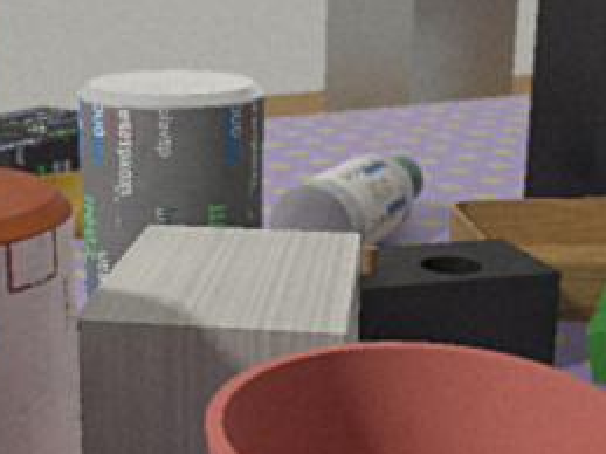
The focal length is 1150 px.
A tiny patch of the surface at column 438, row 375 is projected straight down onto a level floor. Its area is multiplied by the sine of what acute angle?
9°

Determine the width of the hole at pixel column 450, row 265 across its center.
25 mm

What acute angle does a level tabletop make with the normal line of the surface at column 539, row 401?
9°

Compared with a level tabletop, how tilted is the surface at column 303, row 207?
90°

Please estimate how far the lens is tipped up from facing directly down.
75°

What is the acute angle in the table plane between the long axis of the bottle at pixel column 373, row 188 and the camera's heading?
25°

